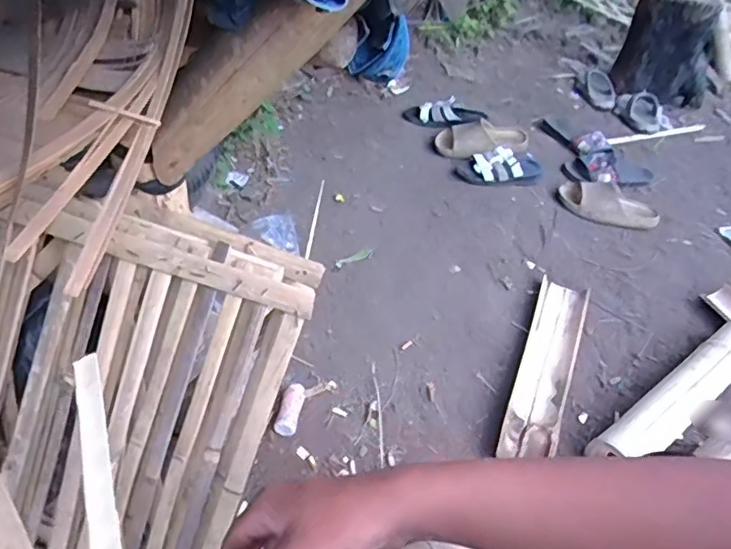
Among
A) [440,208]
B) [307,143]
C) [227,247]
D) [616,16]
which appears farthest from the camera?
[616,16]

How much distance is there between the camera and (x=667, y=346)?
124.6 cm

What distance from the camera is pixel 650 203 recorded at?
1.53m

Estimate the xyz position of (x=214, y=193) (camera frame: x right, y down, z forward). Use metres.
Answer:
(-0.357, -0.192, 1.381)

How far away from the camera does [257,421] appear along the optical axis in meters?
0.67

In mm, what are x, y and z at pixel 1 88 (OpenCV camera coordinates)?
(-275, -141, 439)

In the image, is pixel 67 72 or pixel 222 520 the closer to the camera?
pixel 67 72

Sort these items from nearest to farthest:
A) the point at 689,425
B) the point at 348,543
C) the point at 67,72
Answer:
the point at 348,543 < the point at 67,72 < the point at 689,425

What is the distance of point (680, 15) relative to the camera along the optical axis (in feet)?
5.98

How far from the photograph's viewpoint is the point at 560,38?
2.17m

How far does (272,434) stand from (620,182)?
119.7 centimetres

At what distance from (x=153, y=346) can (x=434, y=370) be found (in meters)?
0.58

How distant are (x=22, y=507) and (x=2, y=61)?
1.740 feet

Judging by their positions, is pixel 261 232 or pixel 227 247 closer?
pixel 227 247

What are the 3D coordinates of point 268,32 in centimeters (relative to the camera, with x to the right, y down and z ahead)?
(-9.0, -22.3, 53.7)

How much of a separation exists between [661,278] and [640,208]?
0.21 m

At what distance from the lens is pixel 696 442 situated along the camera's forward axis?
3.462 ft

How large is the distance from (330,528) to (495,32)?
6.953 feet

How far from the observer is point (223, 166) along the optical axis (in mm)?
1419

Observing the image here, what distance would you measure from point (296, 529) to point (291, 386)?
65.8 centimetres

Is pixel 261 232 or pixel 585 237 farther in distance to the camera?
pixel 585 237

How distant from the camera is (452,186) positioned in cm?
147.5

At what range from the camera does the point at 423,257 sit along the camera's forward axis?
132.5 cm
